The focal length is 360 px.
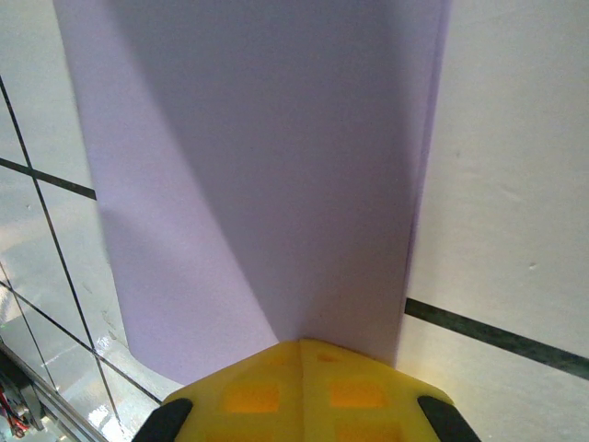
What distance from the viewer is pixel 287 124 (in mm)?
70

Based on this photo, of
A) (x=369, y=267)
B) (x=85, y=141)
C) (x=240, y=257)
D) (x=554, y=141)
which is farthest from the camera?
(x=85, y=141)

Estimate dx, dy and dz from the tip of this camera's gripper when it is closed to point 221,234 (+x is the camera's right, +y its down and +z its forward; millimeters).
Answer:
(-21, -32, 1)

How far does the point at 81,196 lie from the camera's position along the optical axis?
131 millimetres

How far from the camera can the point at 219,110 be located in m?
0.08

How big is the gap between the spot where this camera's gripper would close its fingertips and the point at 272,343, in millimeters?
10

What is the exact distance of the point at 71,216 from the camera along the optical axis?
0.14m

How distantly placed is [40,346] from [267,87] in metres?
0.29

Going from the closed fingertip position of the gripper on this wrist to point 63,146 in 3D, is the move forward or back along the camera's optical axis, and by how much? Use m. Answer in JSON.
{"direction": "forward", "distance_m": 0.031}

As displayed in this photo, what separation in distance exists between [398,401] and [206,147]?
66 millimetres

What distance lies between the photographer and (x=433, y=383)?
74 mm

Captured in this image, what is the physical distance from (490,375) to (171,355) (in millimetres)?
113

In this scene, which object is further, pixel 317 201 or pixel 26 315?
pixel 26 315

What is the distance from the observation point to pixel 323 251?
77 mm

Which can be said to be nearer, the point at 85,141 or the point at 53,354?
the point at 85,141

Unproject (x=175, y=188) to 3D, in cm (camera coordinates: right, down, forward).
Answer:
(-3.2, -1.0, 9.7)

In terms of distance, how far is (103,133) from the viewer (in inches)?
4.20

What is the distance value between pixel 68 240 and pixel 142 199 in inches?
2.75

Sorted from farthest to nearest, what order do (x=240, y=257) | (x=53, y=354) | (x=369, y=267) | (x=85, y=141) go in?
1. (x=53, y=354)
2. (x=85, y=141)
3. (x=240, y=257)
4. (x=369, y=267)

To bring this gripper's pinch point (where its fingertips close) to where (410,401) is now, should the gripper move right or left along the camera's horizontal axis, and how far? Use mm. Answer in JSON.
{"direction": "right", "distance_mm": 18}

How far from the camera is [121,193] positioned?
0.374 feet

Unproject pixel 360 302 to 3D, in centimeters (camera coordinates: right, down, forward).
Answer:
(1.4, 1.6, 7.6)

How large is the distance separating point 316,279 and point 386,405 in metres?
0.03

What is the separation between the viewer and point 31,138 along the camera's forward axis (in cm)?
13.6

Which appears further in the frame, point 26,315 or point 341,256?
point 26,315

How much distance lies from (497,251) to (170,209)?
0.267ft

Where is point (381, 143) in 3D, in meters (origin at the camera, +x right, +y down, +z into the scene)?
(0.015, -0.014, 0.061)
